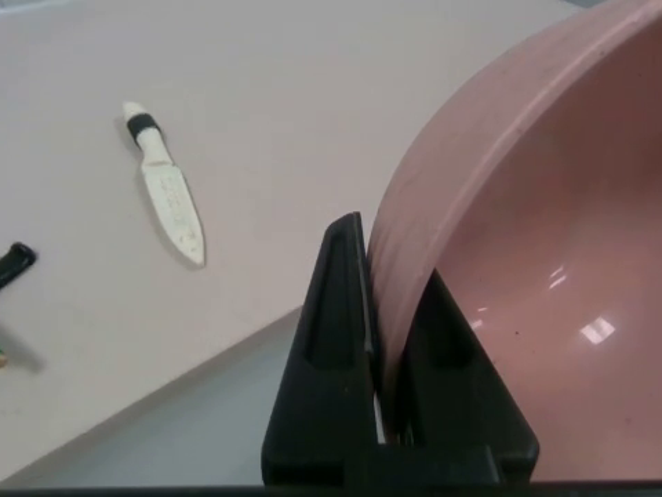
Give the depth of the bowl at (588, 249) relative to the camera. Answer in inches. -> 5.8
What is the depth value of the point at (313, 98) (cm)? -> 43.1
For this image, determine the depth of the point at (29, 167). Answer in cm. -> 33.3
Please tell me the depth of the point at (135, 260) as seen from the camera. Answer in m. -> 0.283
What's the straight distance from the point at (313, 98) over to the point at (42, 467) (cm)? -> 34.9
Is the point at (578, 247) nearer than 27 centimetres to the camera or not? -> yes
